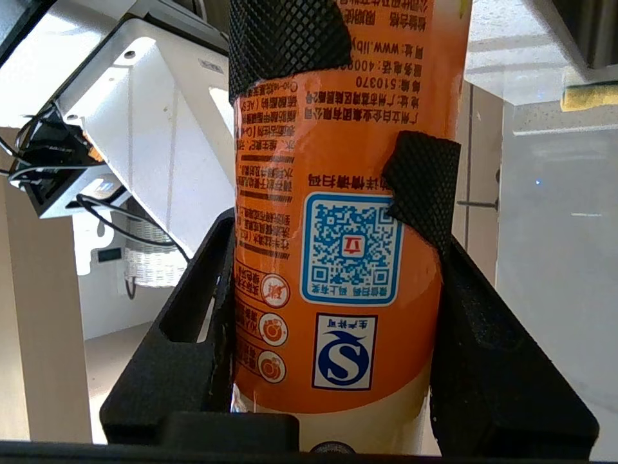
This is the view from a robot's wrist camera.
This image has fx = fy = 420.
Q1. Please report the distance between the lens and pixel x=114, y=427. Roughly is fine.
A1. around 68mm

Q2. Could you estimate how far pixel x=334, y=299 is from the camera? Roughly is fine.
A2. around 88mm

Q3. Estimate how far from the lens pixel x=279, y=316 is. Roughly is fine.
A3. around 91mm

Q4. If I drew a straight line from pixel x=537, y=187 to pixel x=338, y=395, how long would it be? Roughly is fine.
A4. around 643mm

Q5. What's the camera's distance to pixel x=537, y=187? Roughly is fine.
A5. around 635mm

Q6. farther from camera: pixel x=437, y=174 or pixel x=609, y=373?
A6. pixel x=609, y=373

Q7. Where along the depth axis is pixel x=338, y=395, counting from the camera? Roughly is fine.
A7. around 92mm

